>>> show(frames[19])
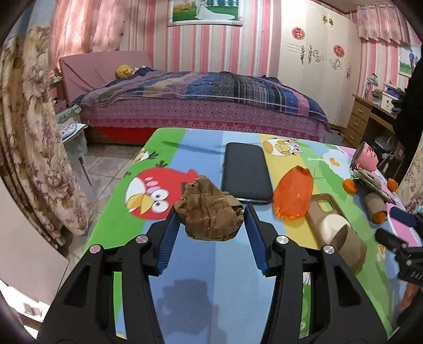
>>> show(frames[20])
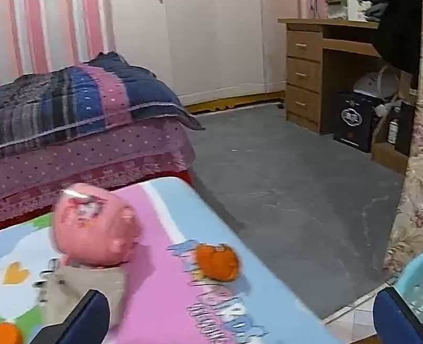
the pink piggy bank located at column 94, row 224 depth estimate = 0.28 meters
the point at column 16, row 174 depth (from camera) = 0.91 meters
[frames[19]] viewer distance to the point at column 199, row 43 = 2.23 meters
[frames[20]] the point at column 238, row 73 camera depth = 2.58 meters
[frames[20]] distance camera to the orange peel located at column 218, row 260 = 0.27 meters
